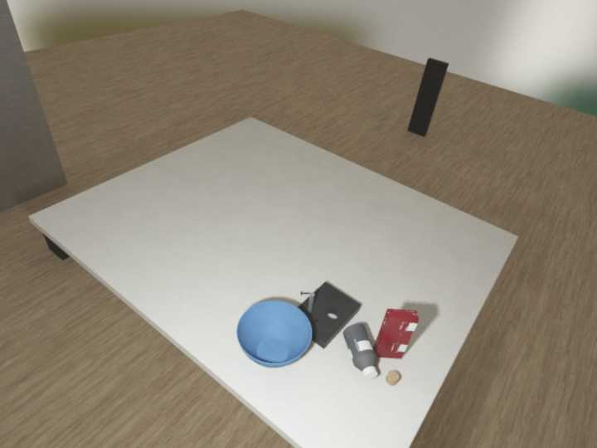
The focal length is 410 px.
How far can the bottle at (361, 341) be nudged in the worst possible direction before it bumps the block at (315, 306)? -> 0.014 meters
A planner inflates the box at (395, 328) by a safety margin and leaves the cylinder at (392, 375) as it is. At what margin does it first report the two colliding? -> 0.043 meters
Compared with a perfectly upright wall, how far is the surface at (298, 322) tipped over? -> 24 degrees
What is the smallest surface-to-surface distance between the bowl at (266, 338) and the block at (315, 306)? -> 0.030 meters
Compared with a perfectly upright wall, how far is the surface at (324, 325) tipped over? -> 90 degrees
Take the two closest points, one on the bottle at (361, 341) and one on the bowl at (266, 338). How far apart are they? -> 0.098 meters
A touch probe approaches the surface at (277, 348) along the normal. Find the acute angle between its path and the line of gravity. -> 0 degrees
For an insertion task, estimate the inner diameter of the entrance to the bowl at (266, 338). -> 0.158 meters
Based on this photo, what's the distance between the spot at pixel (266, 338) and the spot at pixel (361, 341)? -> 0.219 meters
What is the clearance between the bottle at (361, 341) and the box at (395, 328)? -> 0.007 meters
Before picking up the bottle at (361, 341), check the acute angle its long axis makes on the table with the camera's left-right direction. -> 77 degrees
